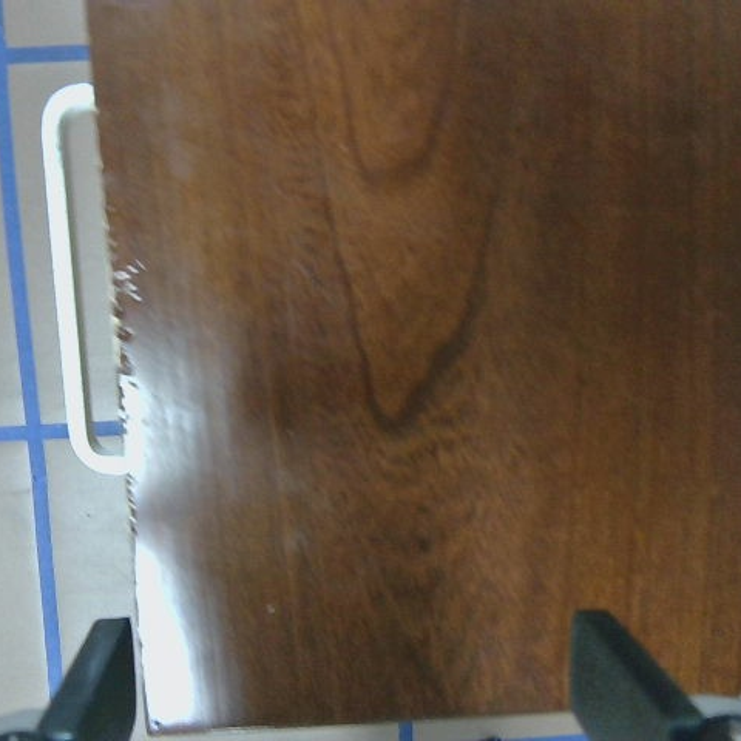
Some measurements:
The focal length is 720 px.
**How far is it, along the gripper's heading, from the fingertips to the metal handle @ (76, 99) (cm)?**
about 16.1 cm

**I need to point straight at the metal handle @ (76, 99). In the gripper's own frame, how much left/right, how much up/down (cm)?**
10.5 cm to the left, 15.6 cm up

